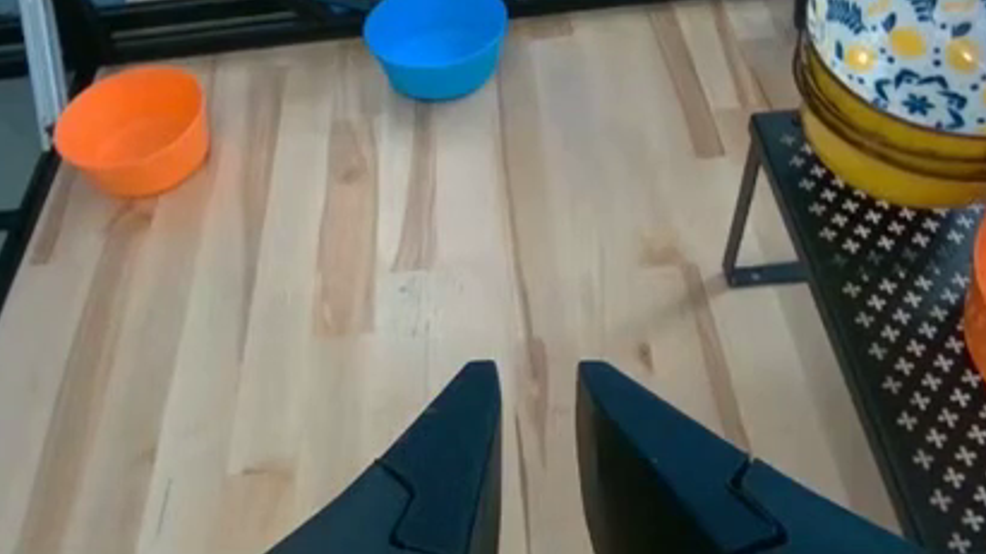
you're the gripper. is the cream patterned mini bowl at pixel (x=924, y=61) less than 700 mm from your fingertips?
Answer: yep
